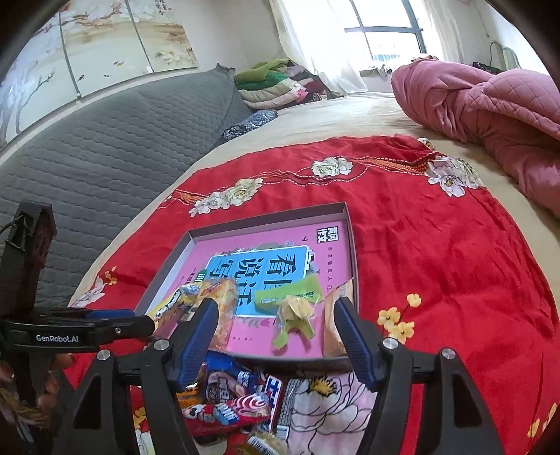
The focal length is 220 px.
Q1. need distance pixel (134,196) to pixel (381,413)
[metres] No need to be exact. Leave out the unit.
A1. 0.95

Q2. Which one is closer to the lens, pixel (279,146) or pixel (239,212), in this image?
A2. pixel (239,212)

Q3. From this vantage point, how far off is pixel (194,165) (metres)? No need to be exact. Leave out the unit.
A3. 0.93

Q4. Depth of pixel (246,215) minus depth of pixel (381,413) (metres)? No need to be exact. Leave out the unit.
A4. 0.38

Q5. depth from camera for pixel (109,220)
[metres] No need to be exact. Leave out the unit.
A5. 0.62

